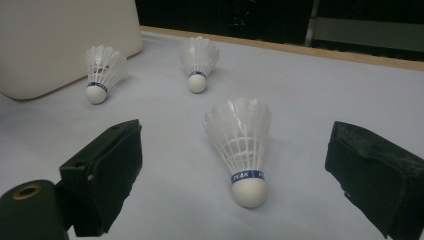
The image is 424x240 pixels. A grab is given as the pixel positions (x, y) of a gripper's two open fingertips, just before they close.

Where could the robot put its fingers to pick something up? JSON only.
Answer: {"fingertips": [[192, 142], [281, 119]]}

